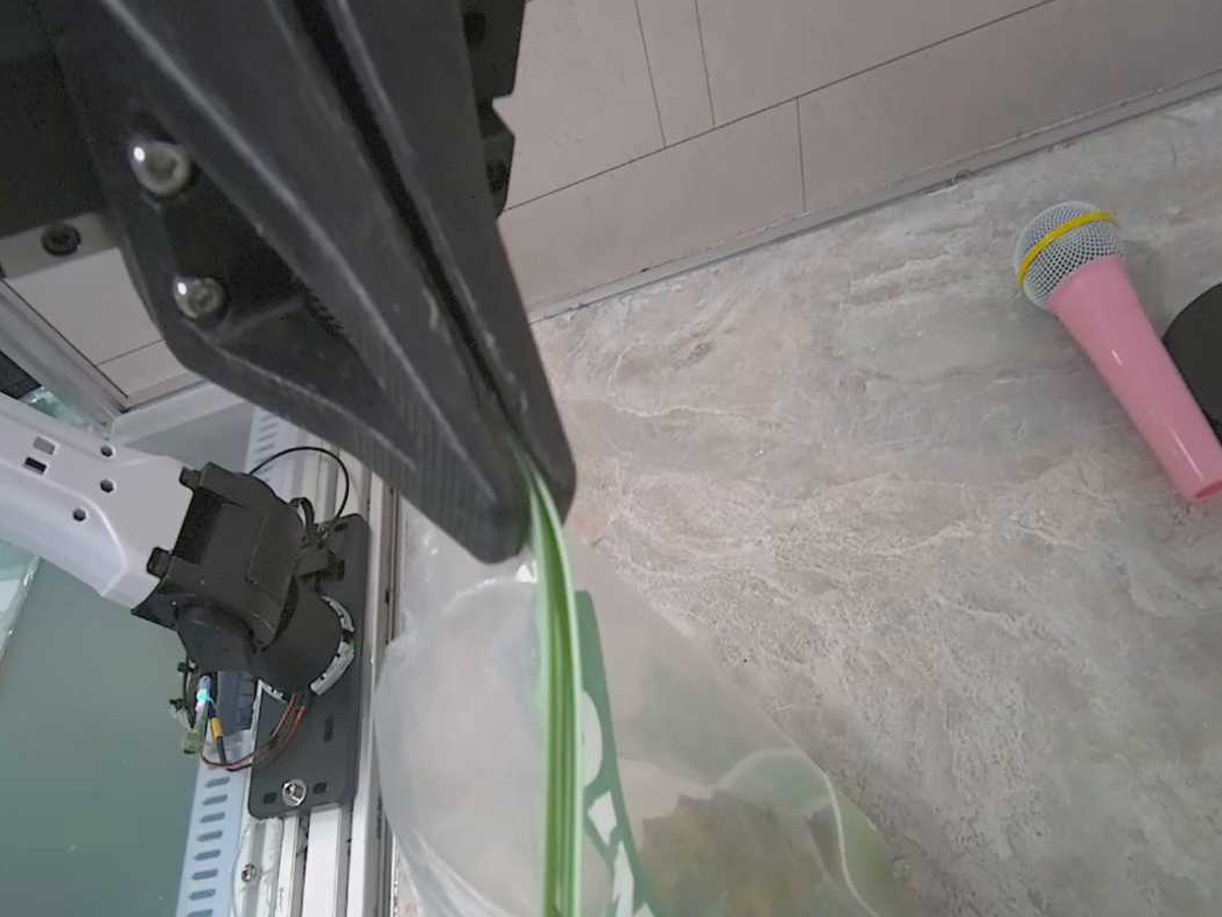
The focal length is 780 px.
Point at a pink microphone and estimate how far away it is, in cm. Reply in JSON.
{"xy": [1072, 275], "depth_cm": 43.5}
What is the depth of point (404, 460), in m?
0.115
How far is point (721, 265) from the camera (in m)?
0.588
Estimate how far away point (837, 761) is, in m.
0.397
